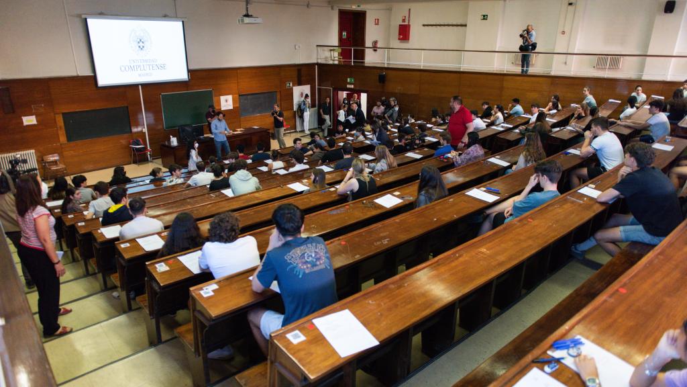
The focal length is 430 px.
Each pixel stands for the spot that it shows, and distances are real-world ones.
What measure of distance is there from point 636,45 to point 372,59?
8661mm

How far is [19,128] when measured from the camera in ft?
31.9

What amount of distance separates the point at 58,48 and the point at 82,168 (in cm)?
286

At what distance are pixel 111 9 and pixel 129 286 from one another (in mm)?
8996

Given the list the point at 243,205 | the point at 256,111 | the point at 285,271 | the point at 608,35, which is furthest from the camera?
the point at 256,111

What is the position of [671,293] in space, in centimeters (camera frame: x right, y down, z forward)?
(191, 58, 251)

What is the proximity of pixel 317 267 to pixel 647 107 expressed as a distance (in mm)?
8570

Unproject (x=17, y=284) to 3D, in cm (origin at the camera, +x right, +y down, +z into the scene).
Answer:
(-141, 39, 185)

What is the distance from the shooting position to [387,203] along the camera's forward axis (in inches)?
180

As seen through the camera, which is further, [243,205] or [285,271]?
[243,205]

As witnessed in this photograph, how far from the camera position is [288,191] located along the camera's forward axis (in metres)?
5.66

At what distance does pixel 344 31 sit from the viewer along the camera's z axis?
16.4m

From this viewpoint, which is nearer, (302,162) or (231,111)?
(302,162)

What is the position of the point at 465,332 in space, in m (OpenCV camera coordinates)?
(0.94, 1.07, 3.34)

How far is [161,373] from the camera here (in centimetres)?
331

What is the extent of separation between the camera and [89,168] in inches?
431

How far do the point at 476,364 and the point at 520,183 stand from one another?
262 cm

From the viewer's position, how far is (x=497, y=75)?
37.7 ft

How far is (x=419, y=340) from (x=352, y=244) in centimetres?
90

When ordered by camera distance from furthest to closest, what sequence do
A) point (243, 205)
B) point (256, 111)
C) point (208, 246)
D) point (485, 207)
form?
point (256, 111)
point (243, 205)
point (485, 207)
point (208, 246)

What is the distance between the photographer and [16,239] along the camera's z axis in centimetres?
451

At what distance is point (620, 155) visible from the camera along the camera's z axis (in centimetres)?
525

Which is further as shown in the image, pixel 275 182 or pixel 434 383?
pixel 275 182
